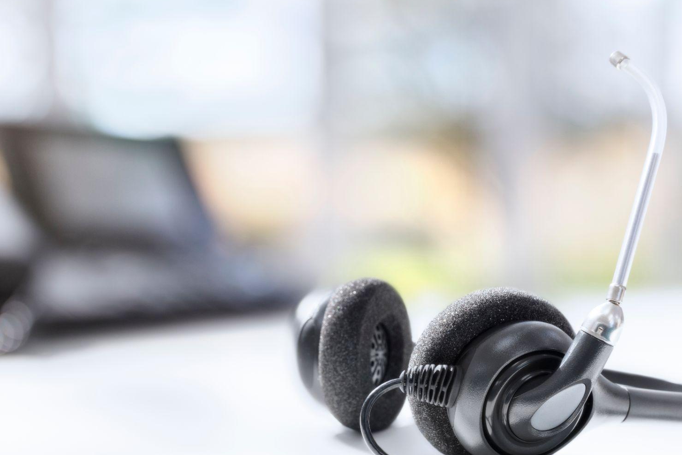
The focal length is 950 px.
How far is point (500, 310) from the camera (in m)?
0.29
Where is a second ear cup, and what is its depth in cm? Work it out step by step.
Pixel: (455, 342)
Edge pixels: (419, 429), (510, 289)
Size in pixels = √((510 - 419)² + (429 - 289)²) = 167 px
Actual size ≈ 5.2 cm
Distance = focal length · actual size / size in pixels = 950 · 5.2 / 167 = 29.6 cm
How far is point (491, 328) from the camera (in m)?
0.29
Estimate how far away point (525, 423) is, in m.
0.28
